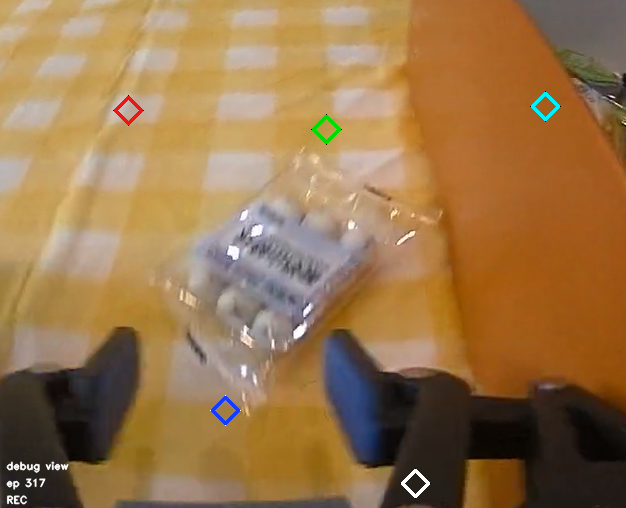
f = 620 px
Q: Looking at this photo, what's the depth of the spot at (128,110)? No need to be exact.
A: That's 33cm.
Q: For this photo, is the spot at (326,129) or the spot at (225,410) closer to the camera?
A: The spot at (225,410).
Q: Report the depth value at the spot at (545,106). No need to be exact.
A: Depth: 14cm.
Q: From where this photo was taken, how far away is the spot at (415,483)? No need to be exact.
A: It's about 7cm away.
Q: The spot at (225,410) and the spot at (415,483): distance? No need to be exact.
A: Straight line: 14cm.
